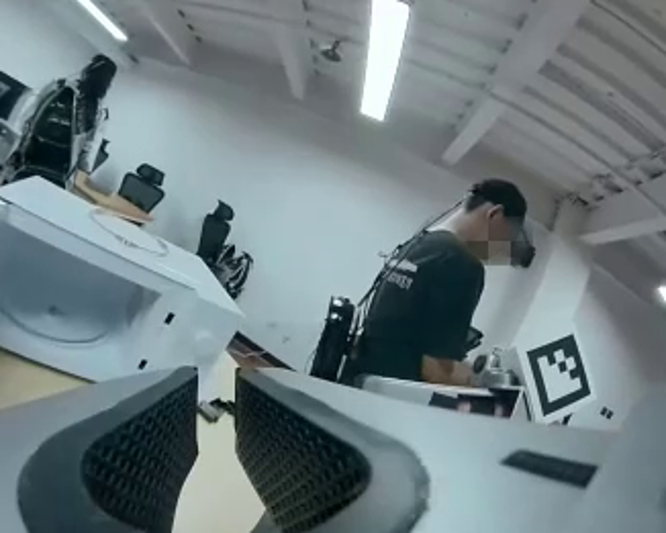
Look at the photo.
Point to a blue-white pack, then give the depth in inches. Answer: blue-white pack not visible
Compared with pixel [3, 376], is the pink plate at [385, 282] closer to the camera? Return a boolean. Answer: not found
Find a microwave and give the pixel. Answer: [78, 293]
